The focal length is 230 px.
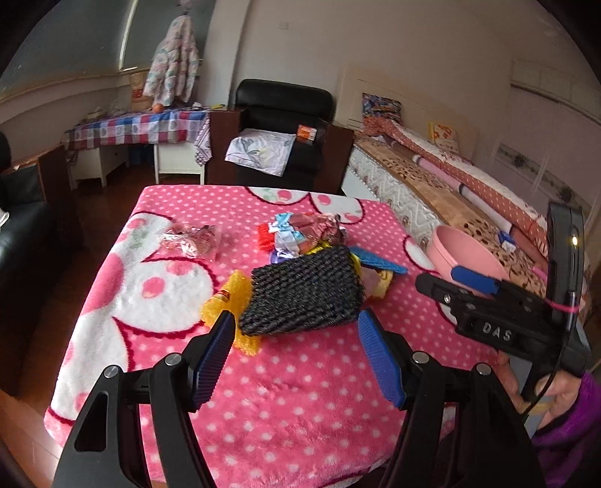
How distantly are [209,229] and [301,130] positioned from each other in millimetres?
1625

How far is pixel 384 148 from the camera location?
133.5cm

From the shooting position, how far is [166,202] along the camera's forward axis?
13.91 inches

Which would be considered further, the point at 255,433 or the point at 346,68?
the point at 346,68

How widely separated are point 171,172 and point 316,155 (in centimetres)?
107.5

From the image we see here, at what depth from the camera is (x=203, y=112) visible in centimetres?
121.1

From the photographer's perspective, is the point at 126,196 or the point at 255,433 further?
the point at 126,196

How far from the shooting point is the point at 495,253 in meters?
0.476

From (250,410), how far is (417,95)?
103.27 inches

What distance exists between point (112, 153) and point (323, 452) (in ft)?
7.160

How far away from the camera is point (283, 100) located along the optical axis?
1.632 meters

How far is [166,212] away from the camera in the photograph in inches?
13.15

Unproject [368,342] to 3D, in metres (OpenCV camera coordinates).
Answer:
(0.033, 0.042, 0.101)

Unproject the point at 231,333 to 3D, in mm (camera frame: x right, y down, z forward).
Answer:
(-33, 39, 108)

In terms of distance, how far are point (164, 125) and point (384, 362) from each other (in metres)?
1.698

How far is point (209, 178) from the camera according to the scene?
1474 millimetres

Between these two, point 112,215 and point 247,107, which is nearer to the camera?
point 112,215

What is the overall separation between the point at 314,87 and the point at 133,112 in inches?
63.68

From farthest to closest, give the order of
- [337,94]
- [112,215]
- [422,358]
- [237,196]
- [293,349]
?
1. [337,94]
2. [112,215]
3. [237,196]
4. [293,349]
5. [422,358]

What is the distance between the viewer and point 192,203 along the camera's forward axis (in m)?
0.369

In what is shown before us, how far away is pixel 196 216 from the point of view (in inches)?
13.55

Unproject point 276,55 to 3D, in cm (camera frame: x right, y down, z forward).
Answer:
(-20.0, -179.1, 150.3)

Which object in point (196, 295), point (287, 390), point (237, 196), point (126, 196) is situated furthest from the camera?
point (126, 196)
